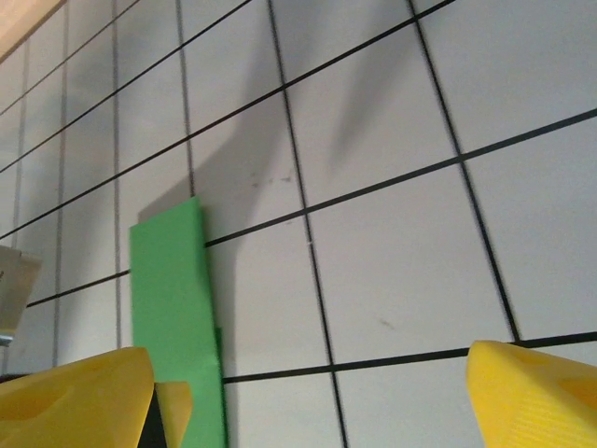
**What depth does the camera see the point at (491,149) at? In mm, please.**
197 millimeters

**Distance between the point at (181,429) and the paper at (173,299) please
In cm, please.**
12.9 centimeters

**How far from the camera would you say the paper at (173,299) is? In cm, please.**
29.5 centimeters

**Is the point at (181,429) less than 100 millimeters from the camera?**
no

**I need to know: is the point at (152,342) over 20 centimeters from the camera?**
yes

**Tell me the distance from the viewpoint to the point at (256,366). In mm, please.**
245 millimeters

